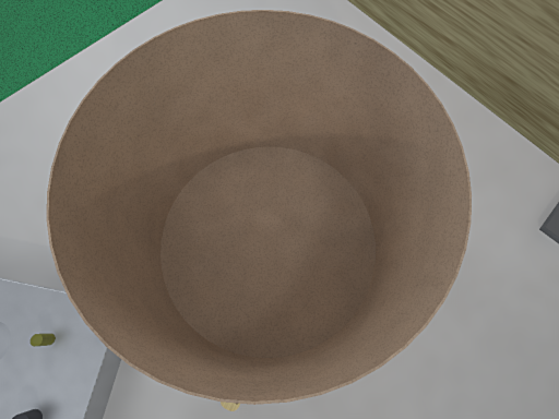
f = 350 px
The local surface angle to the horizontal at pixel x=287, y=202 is 0 deg.
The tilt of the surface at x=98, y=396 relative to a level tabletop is 90 deg.
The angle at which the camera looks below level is 71 deg.
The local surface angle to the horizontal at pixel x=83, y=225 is 90 deg.
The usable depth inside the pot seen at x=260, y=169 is 17.6 cm.
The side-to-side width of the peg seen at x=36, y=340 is 1.0 cm.
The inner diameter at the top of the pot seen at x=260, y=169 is 22.8 cm.
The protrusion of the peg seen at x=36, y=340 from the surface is 1.7 cm.
